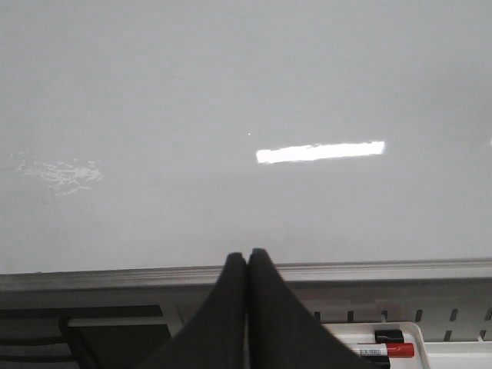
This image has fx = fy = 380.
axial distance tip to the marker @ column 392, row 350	242 millimetres.
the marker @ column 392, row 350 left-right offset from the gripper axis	Right 169 millimetres.
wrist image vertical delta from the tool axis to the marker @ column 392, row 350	Down 274 millimetres.
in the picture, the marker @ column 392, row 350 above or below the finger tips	Below.
